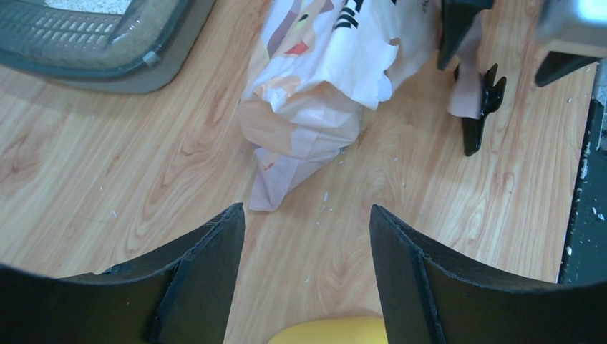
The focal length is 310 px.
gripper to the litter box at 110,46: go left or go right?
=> left
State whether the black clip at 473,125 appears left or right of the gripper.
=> right
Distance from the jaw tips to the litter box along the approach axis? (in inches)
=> 7.6 in
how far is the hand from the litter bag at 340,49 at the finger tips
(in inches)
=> 3.6 in
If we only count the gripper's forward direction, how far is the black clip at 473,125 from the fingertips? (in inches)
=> 5.6 in
